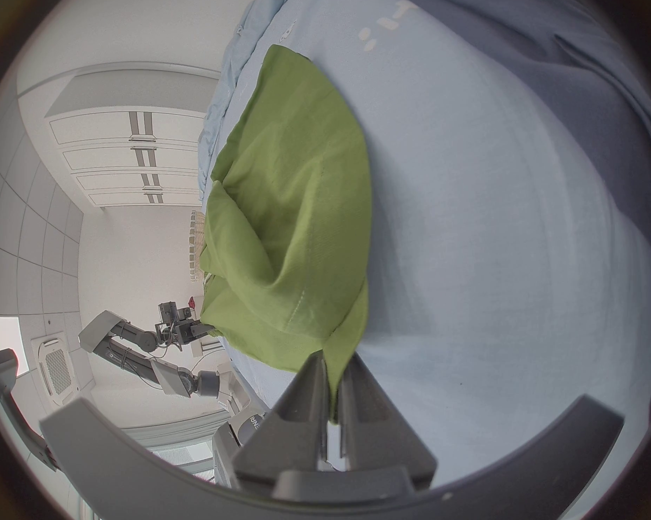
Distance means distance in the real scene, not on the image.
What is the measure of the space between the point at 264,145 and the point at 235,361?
1.585ft

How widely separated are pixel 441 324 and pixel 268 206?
0.12 m

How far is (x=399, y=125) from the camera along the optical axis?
0.07 meters

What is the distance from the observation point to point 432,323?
0.206ft

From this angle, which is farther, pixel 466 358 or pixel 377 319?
pixel 377 319

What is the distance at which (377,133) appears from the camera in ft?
0.25

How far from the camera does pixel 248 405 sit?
0.962ft

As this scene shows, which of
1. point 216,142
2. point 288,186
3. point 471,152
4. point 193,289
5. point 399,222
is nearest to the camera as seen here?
point 471,152

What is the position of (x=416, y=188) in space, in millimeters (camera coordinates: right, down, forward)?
(37, -29, 65)

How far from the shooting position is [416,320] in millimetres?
68

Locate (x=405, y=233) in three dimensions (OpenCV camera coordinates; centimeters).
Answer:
(3.3, -1.1, 7.1)

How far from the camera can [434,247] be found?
0.203 ft

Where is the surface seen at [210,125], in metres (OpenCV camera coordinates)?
(-0.538, -0.623, 0.637)

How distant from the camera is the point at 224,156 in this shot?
7.36 inches

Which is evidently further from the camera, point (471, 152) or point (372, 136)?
point (372, 136)

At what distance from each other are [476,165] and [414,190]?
2.6cm

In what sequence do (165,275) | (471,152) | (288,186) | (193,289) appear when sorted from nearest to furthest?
(471,152), (288,186), (165,275), (193,289)

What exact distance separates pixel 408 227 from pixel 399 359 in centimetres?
5.9

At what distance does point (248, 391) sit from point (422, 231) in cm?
48.1

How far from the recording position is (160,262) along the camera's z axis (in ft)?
7.54

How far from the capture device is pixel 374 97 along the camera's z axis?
0.07 meters

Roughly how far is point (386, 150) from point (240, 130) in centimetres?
17.5

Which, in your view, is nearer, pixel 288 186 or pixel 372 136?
pixel 372 136
